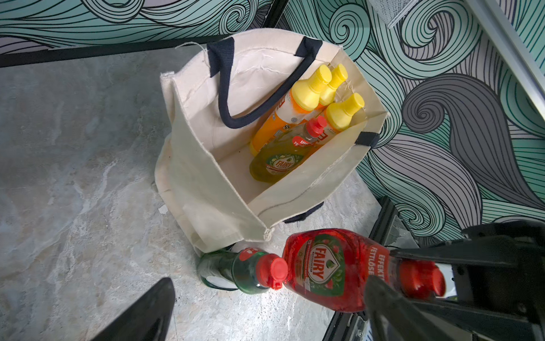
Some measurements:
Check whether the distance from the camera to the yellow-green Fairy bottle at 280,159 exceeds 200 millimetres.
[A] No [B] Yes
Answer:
B
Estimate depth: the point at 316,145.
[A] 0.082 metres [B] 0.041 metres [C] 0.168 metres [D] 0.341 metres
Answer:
D
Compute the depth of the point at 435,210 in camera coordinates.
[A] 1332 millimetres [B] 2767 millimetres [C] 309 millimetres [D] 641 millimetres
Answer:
D
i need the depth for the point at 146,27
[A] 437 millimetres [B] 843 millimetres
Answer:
A
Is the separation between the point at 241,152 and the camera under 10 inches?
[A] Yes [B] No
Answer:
B
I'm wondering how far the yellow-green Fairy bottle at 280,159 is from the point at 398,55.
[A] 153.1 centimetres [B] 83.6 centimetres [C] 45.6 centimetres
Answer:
C
